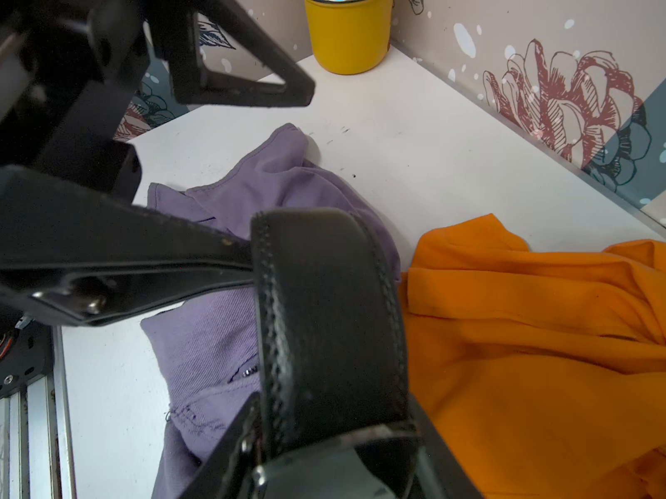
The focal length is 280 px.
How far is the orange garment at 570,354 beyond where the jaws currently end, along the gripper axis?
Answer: 129 mm from the fingertips.
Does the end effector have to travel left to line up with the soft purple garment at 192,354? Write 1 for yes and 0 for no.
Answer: 1
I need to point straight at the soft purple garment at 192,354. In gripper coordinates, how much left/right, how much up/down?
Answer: Move 132 mm to the left and 115 mm down.
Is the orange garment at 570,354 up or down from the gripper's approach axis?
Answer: To aim directly at the orange garment at 570,354, the end effector must shift, in its own frame, down.
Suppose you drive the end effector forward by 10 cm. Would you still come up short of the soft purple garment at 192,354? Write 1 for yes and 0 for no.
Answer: 1
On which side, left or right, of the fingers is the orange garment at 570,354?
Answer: My answer: right.
